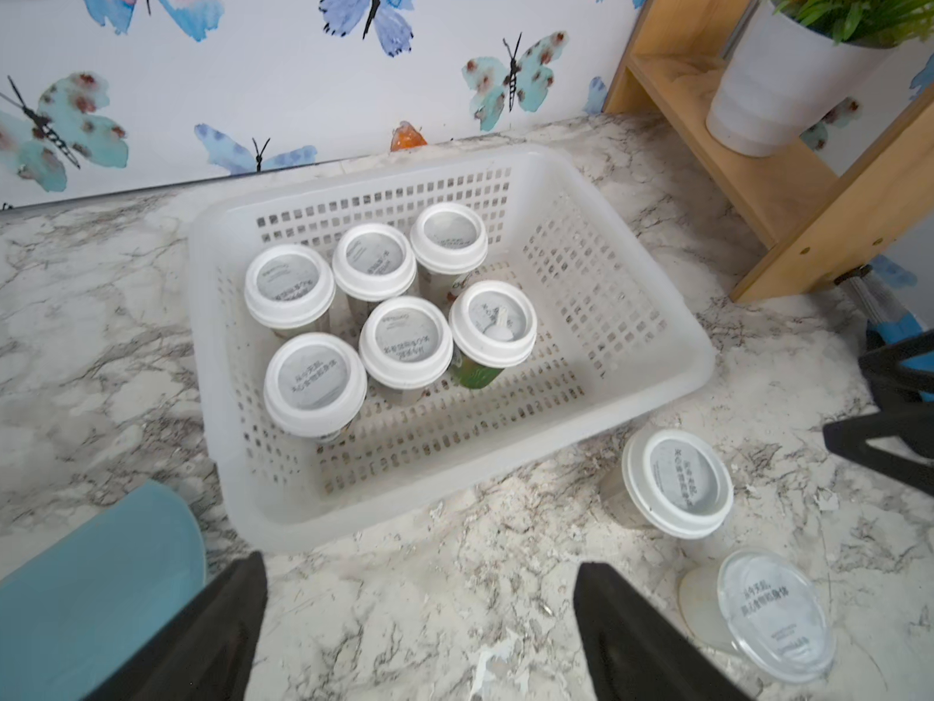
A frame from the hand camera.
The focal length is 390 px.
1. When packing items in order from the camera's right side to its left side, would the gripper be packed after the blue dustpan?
no
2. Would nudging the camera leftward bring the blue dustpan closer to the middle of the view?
yes
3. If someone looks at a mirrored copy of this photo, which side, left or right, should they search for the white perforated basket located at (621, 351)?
left
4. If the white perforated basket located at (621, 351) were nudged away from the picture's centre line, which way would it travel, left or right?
right
